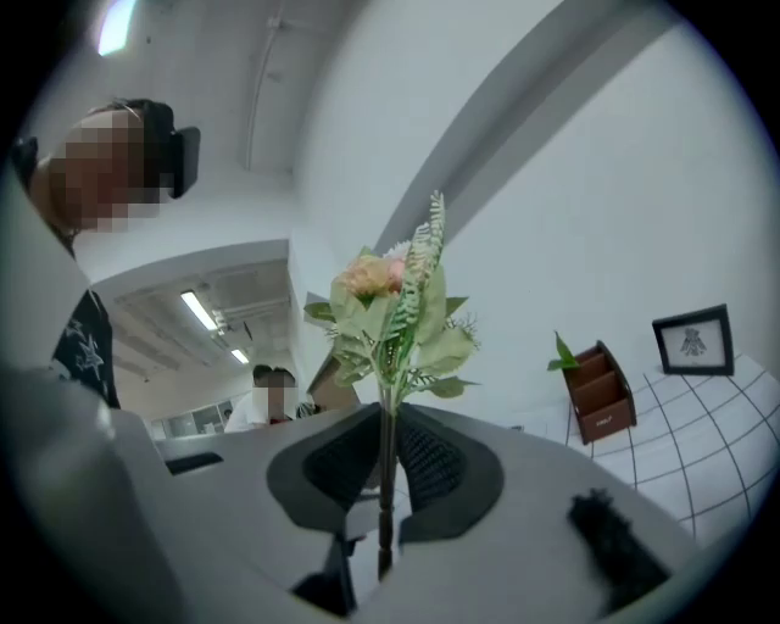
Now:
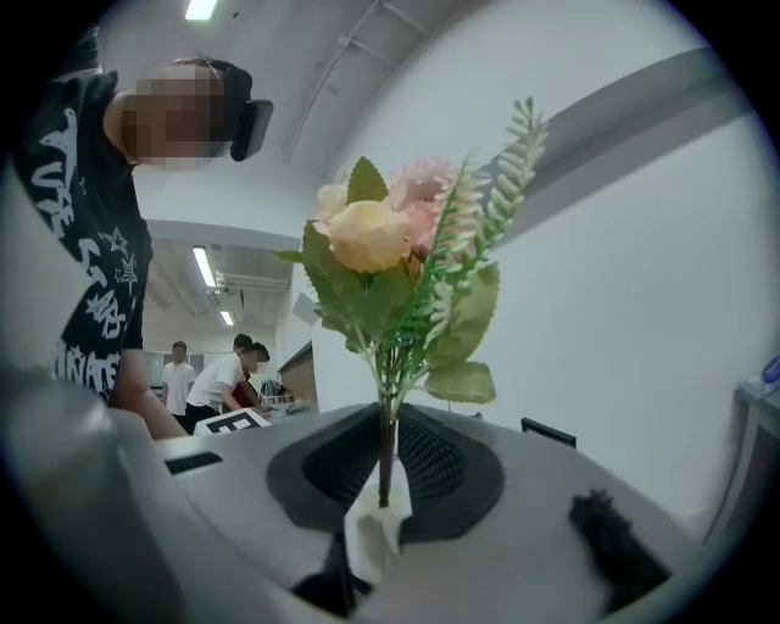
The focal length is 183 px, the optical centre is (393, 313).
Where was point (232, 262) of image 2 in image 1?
[225, 297]
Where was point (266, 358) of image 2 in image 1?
[291, 383]
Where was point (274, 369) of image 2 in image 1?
[303, 391]
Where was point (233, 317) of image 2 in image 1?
[245, 353]
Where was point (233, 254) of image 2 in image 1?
[223, 287]
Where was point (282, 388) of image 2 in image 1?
[316, 407]
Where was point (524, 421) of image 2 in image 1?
[654, 322]
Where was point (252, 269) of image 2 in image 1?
[248, 298]
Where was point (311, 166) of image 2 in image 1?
[274, 167]
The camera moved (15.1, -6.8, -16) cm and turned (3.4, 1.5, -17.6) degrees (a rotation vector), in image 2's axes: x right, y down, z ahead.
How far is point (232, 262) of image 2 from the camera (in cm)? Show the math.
In image 1: (225, 297)
Lens distortion: too large to triangulate
Depth by eye: about 259.1 cm
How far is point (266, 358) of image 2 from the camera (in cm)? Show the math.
In image 1: (291, 383)
Lens distortion: too large to triangulate
Depth by eye: about 157.5 cm
